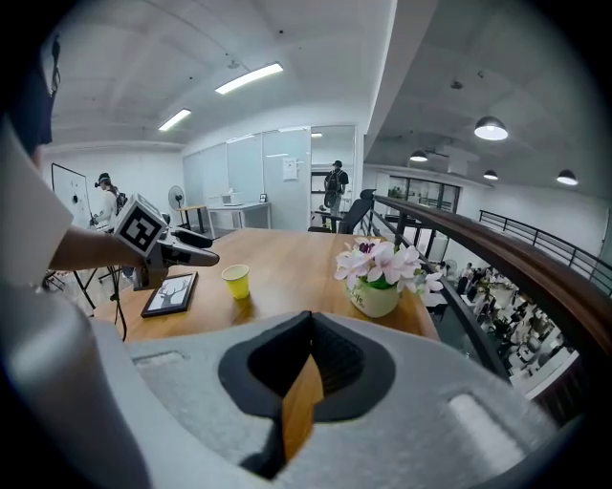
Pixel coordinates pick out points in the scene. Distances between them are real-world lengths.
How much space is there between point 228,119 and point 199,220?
2.82 m

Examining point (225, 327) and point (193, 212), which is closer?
point (225, 327)

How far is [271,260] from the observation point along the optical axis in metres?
0.58

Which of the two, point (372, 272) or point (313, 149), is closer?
point (372, 272)

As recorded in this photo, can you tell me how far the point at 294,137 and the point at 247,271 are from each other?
3.24m

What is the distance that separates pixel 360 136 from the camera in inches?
92.64

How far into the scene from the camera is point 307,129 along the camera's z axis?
8.370 ft

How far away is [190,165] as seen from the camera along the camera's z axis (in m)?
3.48

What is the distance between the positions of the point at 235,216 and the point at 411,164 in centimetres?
585.1

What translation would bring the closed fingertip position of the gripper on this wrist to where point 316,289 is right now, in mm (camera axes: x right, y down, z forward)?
(26, 89, 301)

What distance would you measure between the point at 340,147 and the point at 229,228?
350.0cm

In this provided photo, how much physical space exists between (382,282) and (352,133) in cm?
344.5

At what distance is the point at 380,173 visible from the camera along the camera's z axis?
4.85 metres

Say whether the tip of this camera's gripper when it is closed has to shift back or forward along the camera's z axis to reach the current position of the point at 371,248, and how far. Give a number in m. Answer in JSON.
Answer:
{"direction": "forward", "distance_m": 0.164}

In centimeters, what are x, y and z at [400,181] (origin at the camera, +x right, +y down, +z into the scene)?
(346.4, -226.4, 477.9)

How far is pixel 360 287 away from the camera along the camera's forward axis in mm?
301

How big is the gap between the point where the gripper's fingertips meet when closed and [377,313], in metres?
0.27

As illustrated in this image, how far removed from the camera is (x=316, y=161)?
10.755ft

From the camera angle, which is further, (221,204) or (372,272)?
(221,204)

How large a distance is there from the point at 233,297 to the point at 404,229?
1.02 m

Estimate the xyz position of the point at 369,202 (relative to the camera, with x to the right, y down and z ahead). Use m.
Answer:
(0.759, -0.482, 1.720)

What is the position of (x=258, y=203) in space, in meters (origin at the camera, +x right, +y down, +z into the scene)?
(-1.097, -0.803, 2.970)

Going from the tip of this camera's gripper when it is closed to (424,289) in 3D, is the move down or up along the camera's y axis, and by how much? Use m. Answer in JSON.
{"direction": "down", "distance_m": 0.056}

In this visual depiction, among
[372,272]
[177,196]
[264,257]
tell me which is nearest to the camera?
[372,272]

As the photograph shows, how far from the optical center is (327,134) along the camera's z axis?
2842 millimetres

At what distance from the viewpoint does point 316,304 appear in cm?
35.5

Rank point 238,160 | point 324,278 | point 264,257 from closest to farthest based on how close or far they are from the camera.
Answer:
point 324,278
point 264,257
point 238,160
